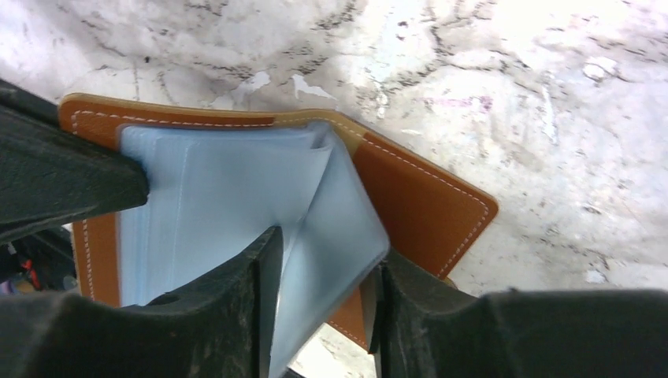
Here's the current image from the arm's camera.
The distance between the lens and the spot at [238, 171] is 11 centimetres.
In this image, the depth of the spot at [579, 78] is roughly 10 centimetres.
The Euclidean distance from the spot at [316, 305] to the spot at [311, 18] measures 11 centimetres.
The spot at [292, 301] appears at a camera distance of 14 centimetres.
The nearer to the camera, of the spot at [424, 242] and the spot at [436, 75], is the spot at [436, 75].
